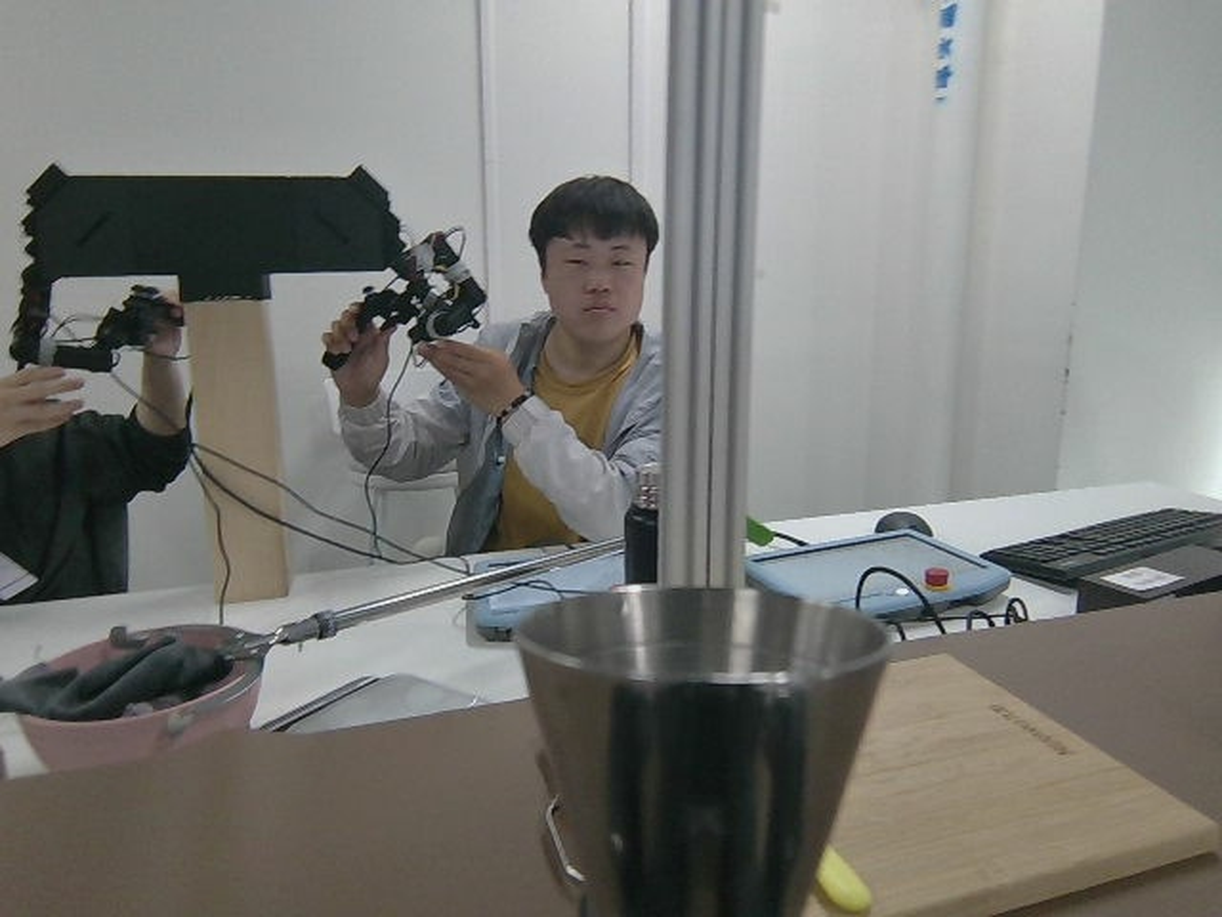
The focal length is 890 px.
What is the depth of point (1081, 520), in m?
1.452
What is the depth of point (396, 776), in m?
0.581
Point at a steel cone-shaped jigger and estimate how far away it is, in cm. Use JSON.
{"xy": [701, 715], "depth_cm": 17.8}
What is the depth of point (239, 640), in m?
0.804
